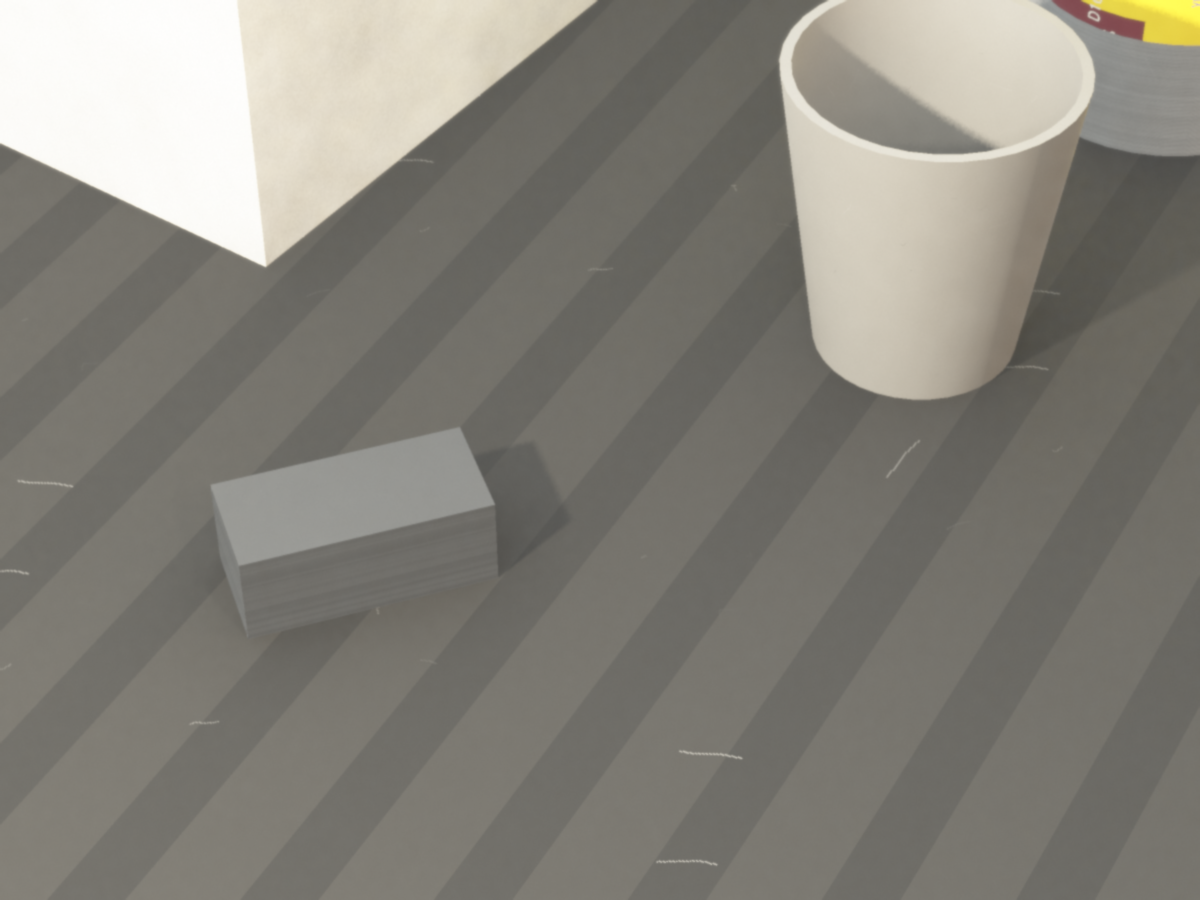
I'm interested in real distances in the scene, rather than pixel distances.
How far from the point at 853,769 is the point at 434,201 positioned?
24.7 centimetres

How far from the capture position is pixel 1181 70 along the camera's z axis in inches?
33.22

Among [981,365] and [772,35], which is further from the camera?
[772,35]

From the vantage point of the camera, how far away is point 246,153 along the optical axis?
31.66 inches

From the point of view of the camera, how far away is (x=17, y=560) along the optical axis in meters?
0.742

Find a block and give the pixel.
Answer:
(355,532)

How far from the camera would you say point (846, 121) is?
78.8 cm

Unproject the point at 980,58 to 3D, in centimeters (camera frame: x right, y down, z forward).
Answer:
(10.3, -10.6, 78.1)

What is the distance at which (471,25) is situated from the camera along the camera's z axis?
0.871m

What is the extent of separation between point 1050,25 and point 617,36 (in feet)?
0.628

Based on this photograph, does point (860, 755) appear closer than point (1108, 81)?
Yes

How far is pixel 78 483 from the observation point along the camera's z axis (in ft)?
2.504

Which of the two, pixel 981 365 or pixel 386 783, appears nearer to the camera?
pixel 386 783

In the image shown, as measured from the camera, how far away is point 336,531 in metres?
0.712

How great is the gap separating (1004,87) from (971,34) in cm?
1.7

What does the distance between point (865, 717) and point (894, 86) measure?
0.188 metres

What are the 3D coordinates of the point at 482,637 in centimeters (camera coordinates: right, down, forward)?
(-2.9, 4.7, 72.1)

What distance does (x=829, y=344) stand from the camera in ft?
2.585
